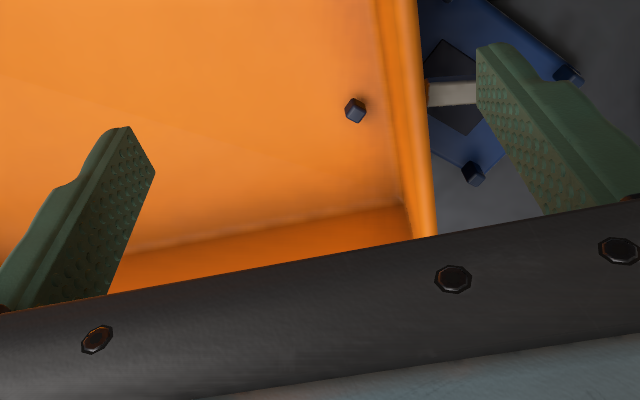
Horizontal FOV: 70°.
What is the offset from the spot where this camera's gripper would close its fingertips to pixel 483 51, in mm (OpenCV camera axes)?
(53, -16, -16)

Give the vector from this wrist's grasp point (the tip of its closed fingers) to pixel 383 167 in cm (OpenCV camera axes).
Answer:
(4.7, 0.7, 14.9)

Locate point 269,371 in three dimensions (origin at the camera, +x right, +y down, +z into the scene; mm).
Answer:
(-6, 21, 56)

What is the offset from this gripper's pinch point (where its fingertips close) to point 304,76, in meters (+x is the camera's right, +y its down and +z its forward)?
(-0.003, -0.041, 0.106)

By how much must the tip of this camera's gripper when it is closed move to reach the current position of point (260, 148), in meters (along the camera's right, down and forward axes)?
(-0.032, -0.004, 0.137)

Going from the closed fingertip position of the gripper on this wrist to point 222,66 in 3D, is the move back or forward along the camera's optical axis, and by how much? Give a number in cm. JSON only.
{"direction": "forward", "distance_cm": 10.1}

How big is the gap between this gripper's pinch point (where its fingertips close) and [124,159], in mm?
58

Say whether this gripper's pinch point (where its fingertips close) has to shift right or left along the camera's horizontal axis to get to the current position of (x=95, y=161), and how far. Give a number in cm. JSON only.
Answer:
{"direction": "left", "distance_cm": 6.0}

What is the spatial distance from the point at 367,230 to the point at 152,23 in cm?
17.5

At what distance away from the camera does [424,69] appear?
262 mm

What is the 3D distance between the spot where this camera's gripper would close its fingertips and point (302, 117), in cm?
12.5

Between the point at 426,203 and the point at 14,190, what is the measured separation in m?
0.27

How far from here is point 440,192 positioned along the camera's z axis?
340 mm

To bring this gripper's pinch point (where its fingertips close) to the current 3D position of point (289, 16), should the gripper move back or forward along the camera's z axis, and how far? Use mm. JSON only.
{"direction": "forward", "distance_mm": 85}

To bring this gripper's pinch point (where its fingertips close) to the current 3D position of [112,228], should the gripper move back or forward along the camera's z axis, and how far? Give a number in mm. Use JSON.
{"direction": "back", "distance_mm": 23}

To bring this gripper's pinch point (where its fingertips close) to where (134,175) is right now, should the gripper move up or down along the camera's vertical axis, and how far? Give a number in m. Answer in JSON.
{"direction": "down", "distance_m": 0.020}

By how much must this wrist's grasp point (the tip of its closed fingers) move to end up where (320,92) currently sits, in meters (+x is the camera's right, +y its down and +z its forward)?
(0.006, -0.034, 0.113)

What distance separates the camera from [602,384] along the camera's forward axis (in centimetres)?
4.6

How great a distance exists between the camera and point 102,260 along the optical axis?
12.1 cm

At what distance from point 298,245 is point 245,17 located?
0.476 feet
